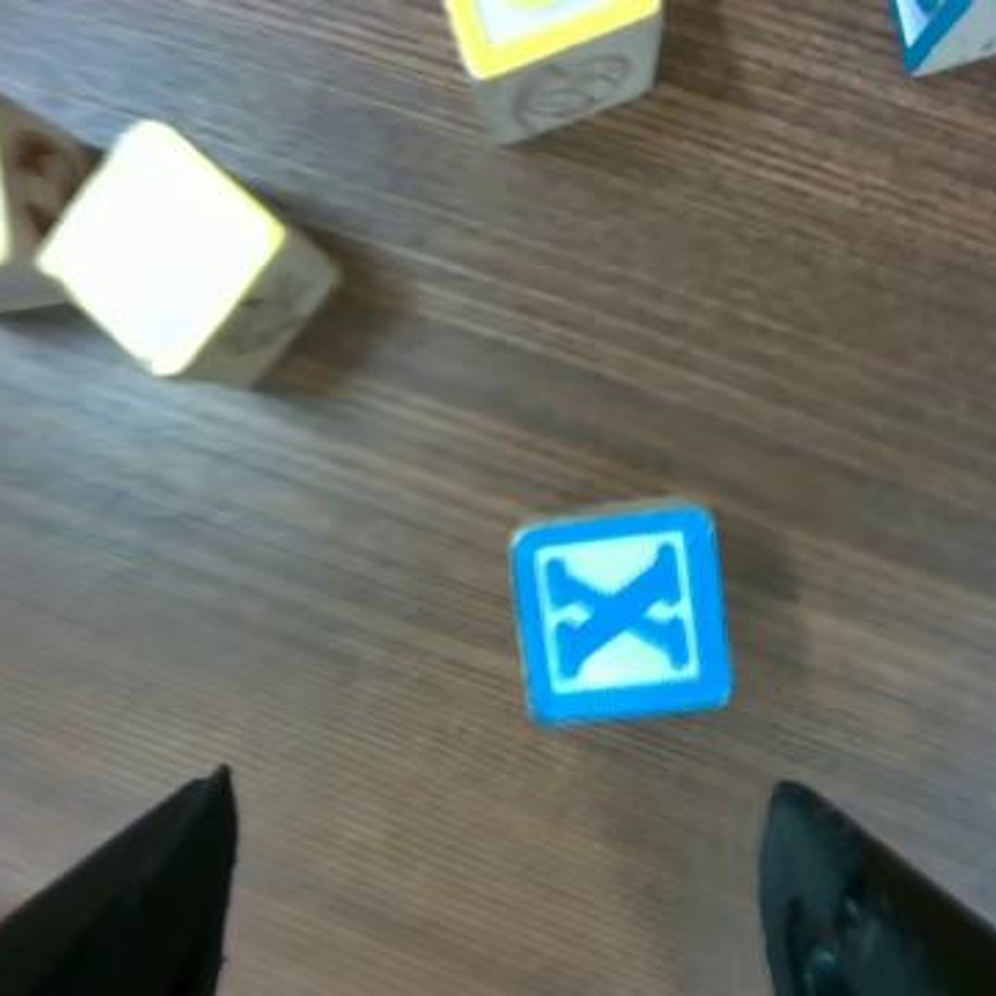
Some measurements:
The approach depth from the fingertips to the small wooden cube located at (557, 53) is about 7.3 centimetres.
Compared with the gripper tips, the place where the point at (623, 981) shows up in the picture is lower.
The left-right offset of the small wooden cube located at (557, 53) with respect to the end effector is 0.8 centimetres right.
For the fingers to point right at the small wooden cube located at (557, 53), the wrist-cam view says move up.
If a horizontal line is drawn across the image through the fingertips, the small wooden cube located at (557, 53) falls above it.
